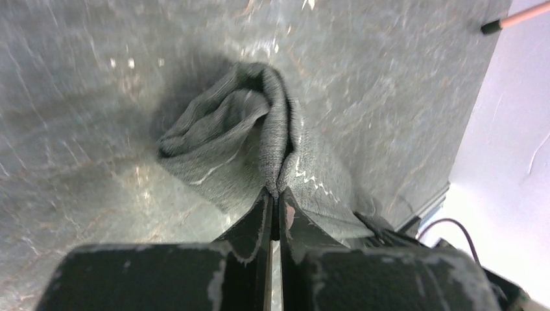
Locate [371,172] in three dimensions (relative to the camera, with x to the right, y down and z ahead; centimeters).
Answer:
(11.6, 2.0, 35.3)

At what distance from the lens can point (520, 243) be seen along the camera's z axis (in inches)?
25.58

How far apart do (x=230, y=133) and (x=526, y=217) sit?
77.3 centimetres

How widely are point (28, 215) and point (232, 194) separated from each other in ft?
0.316

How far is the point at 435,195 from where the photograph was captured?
659 millimetres

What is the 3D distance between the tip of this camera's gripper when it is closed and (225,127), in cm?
4.4

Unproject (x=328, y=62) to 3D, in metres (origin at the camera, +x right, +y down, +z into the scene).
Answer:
(0.039, -0.074, 0.222)

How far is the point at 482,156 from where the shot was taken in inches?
25.91

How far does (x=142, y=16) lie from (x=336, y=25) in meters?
0.143

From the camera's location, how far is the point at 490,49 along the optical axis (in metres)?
0.548

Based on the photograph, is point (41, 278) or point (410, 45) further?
point (410, 45)

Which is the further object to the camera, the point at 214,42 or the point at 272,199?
the point at 214,42

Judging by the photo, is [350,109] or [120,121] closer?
[120,121]

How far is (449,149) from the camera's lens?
598 mm

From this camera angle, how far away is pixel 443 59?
393mm

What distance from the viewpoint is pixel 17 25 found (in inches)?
3.87

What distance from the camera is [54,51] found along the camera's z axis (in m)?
0.107

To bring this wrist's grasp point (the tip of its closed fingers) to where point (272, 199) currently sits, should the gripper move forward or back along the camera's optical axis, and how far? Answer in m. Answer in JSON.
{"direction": "back", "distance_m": 0.027}

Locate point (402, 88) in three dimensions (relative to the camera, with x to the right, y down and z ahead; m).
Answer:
(0.146, -0.081, 0.331)

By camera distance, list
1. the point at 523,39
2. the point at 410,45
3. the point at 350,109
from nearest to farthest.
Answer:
the point at 350,109 < the point at 410,45 < the point at 523,39

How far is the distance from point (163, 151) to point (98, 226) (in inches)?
1.93

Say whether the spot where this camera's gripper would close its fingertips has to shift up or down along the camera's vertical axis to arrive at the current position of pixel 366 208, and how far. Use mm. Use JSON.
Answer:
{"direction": "down", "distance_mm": 49}

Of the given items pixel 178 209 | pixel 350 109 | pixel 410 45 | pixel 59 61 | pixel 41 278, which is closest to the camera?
pixel 59 61

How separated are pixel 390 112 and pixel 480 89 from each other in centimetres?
45.0

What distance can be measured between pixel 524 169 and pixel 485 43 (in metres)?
0.301

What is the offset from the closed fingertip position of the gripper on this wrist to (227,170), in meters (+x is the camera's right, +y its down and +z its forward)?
(-0.028, -0.010, 0.012)

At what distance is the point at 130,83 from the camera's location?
129 millimetres
